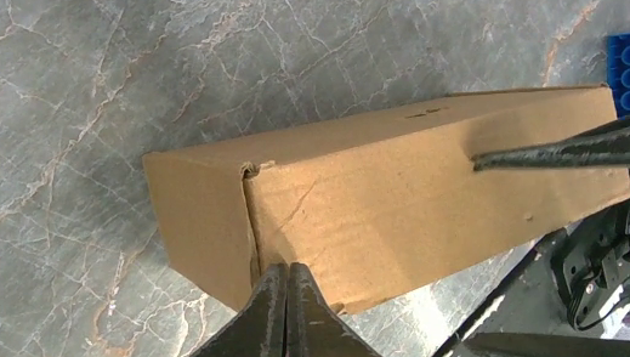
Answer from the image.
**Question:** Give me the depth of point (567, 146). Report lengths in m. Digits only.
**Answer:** 0.160

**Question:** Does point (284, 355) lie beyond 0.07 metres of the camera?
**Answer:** yes

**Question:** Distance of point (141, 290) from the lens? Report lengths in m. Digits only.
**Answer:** 0.218

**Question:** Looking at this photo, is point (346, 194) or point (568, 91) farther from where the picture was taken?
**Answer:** point (568, 91)

